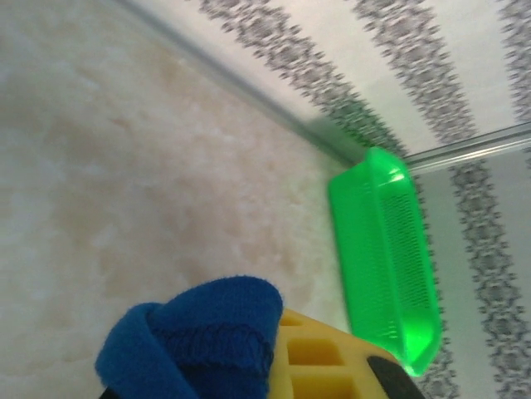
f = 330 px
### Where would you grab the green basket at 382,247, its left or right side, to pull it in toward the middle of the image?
left

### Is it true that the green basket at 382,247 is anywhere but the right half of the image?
no

